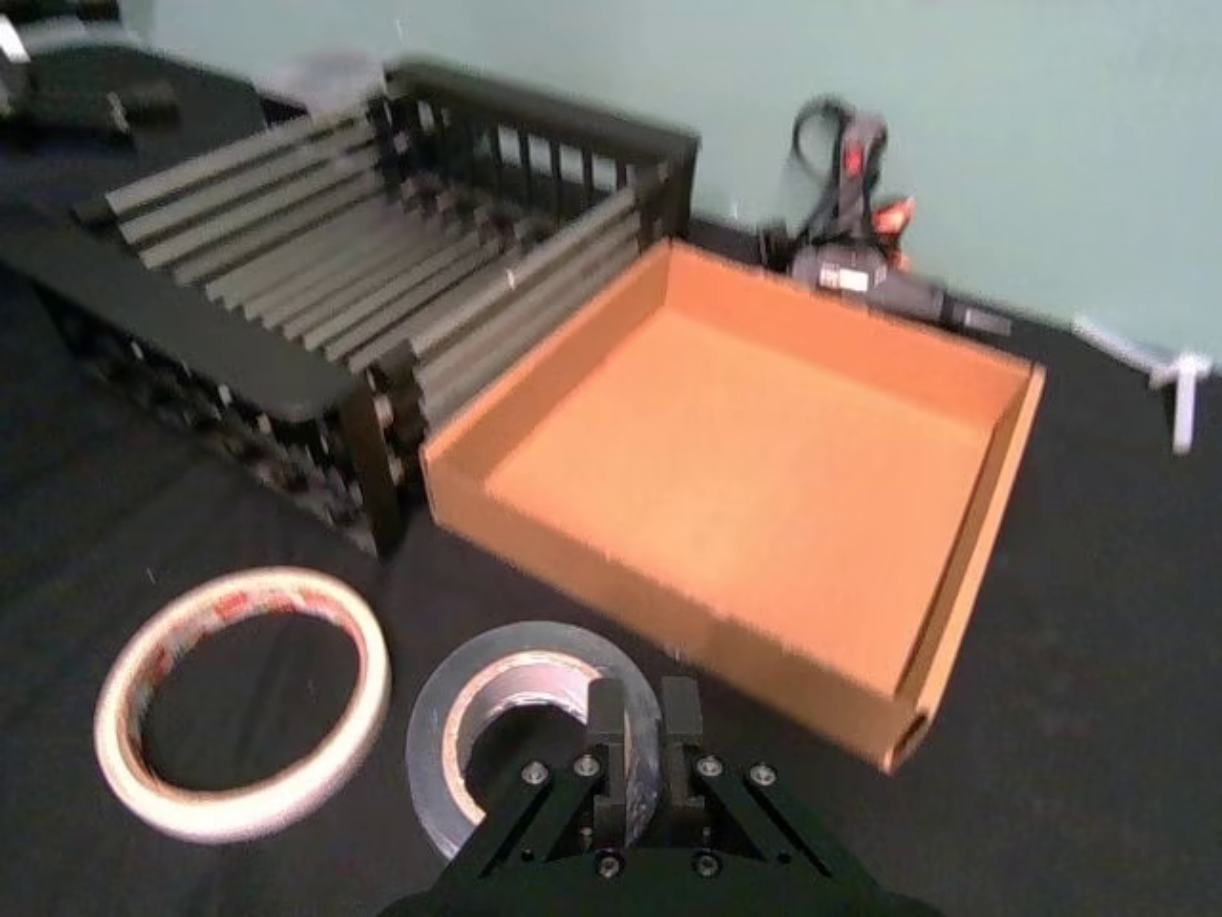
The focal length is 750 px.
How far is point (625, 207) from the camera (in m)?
0.367
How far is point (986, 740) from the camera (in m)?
0.257
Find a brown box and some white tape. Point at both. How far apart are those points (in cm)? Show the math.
Brown box: at (753, 467), depth ≈ 34.6 cm
White tape: at (252, 810), depth ≈ 22.2 cm
Offset in the image plane ≈ 20.0 cm
Depth offset = 34.6 - 22.2 = 12.4 cm
Distance = √(offset in the image plane² + depth offset²) = √(20.0² + 12.4²) = 23.5 cm
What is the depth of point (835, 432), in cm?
36.5
